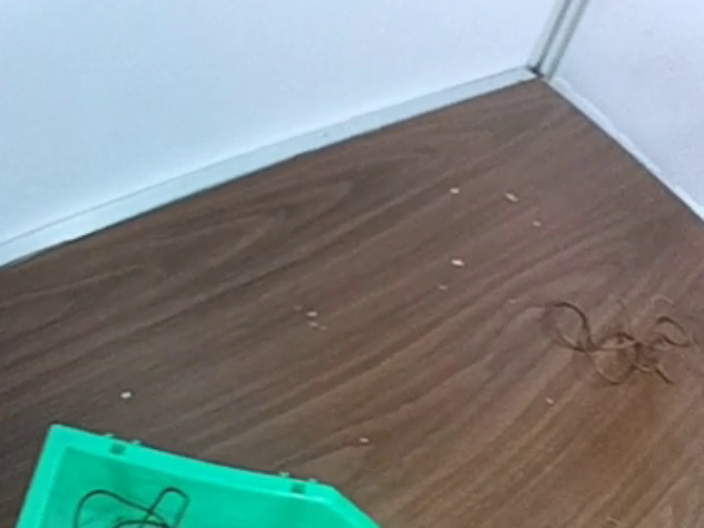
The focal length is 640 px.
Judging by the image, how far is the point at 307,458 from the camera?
1.275 feet

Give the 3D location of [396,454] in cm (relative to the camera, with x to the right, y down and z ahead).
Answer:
(3.0, 12.3, 40.5)

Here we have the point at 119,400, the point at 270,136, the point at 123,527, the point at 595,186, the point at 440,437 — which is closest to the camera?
the point at 123,527

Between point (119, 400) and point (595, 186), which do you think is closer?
point (119, 400)

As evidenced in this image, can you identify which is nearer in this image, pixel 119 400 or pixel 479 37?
pixel 119 400

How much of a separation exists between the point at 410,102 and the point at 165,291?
34.3 cm

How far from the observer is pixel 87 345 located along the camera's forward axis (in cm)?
39.9

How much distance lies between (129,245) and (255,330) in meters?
0.116

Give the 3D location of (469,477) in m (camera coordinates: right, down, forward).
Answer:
(0.079, 0.140, 0.405)

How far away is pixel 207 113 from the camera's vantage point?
49.6cm

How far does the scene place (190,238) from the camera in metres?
0.475

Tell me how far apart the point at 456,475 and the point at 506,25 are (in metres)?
0.516

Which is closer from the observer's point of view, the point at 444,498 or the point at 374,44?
the point at 444,498

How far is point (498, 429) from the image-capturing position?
1.421ft

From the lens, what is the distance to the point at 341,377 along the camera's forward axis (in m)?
0.431

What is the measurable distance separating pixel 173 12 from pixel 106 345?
229mm

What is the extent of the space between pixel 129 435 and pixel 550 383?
30.3 cm

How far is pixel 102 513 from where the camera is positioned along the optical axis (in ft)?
1.056

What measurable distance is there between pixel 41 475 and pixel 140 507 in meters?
0.068

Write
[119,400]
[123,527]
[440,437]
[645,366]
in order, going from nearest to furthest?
1. [123,527]
2. [119,400]
3. [440,437]
4. [645,366]

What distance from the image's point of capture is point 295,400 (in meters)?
0.412

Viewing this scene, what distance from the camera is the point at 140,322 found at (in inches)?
16.53

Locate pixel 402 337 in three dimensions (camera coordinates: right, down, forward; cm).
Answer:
(3.7, 5.3, 46.5)
